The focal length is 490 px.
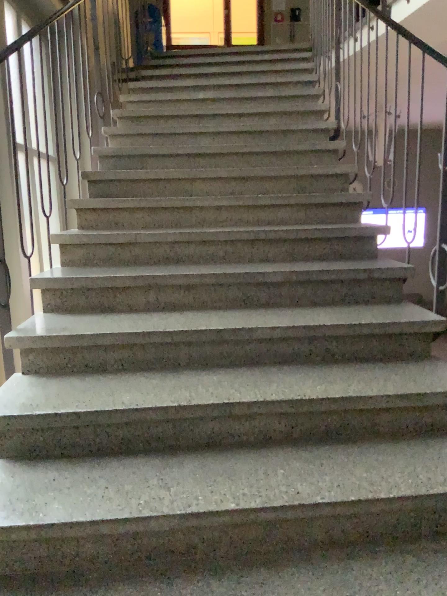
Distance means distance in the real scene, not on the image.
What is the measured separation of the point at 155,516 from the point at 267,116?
3130 millimetres

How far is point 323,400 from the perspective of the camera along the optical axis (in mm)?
1567

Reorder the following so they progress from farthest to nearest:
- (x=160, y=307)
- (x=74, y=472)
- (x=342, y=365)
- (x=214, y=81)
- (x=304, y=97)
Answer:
(x=214, y=81) > (x=304, y=97) > (x=160, y=307) > (x=342, y=365) > (x=74, y=472)

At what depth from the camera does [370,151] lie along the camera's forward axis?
2.65 meters

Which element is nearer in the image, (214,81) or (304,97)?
(304,97)

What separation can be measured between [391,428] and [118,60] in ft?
12.1

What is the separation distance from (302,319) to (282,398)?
408 millimetres

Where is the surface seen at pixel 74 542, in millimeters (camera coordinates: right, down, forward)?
(-381, 645, 1261)

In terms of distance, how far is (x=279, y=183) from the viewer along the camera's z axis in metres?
2.86

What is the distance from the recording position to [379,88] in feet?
8.13

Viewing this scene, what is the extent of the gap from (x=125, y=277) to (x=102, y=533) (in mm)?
1079

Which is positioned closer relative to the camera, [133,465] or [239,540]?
[239,540]

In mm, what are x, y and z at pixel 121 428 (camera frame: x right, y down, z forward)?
(-316, 427, 1529)

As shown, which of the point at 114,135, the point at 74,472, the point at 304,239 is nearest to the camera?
the point at 74,472

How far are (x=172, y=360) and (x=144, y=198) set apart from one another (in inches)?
47.6

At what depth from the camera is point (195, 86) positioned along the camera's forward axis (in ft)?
13.8

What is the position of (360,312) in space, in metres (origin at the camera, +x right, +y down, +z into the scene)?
(0.55, 0.08, 1.96)

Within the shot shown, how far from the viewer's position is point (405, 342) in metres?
1.88

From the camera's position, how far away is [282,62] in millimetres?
4434

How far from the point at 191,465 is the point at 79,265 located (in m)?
1.24

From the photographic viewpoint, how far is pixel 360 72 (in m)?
2.78

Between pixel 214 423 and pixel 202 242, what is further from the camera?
pixel 202 242

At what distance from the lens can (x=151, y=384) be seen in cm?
165
